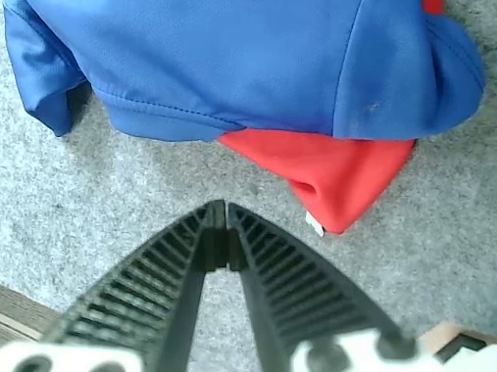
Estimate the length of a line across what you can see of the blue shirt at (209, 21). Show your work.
True size: about 26.1 cm
Edge pixels: (6, 21), (453, 21)
Size in the image = 453 - 6 = 447 px
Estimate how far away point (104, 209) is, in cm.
32.3
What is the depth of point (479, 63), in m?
0.219
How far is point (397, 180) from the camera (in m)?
0.254
